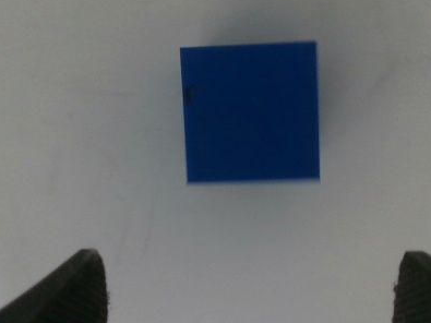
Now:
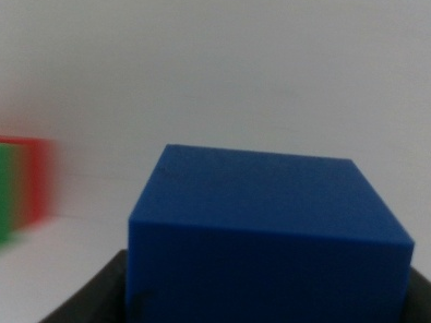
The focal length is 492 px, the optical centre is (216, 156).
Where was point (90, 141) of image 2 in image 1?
out of view
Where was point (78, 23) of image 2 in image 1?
out of view
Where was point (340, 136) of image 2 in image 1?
out of view
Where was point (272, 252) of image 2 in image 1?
moved
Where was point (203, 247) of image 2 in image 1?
moved
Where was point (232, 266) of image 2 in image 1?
moved
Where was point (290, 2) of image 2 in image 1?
out of view
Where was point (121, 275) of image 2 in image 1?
on the gripper
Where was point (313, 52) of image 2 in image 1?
out of view
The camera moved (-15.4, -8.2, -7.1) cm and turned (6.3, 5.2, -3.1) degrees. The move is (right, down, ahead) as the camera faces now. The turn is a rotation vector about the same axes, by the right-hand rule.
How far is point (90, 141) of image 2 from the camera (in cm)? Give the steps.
In image 1: out of view, so can't triangulate
Estimated depth ≈ 29.6 cm
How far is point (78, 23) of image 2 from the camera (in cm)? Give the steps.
In image 1: out of view, so can't triangulate
Estimated depth ≈ 29.6 cm
